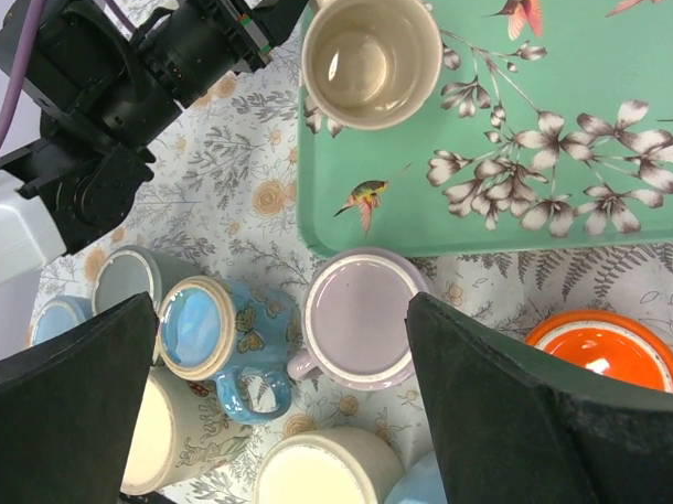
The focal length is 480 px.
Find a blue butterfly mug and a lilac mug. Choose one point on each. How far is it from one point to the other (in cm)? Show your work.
Blue butterfly mug: at (231, 321), depth ≈ 36.7 cm
Lilac mug: at (366, 283), depth ≈ 34.6 cm
Offset across the image ≈ 10.5 cm
Depth offset = 36.7 - 34.6 = 2.1 cm
Total distance = √(offset across the image² + depth offset²) = √(10.5² + 2.1²) = 10.7 cm
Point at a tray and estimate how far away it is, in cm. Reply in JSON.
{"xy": [568, 93], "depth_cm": 36.9}
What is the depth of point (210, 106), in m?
0.575
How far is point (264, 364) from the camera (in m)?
0.412
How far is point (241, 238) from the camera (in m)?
0.517
